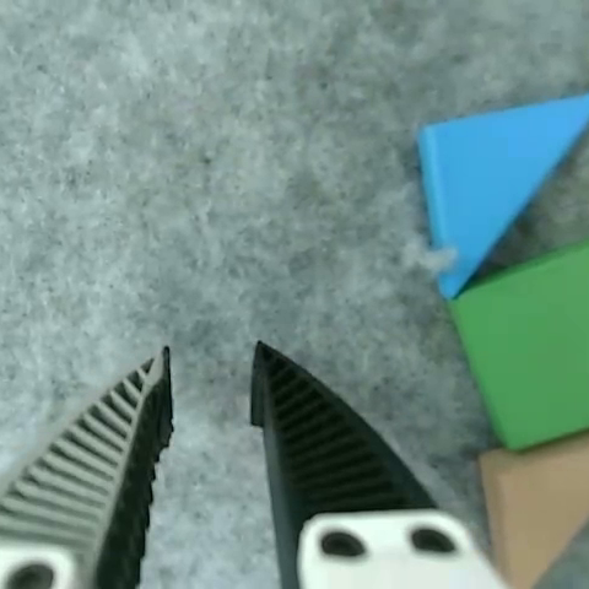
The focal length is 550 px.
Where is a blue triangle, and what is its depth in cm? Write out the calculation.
Location: (491, 172)
Edge pixels: (434, 124), (530, 199)
Size in the image = √((530 − 434)² + (199 − 124)²) = 122 px
True size ≈ 2.3 cm
Depth = focal length × true size / size in the image = 550 × 2.3 / 122 = 10.4 cm
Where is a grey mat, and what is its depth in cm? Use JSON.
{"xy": [26, 184], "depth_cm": 12.4}
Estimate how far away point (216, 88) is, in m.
0.118
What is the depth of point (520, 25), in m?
0.111
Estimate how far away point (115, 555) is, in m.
0.077
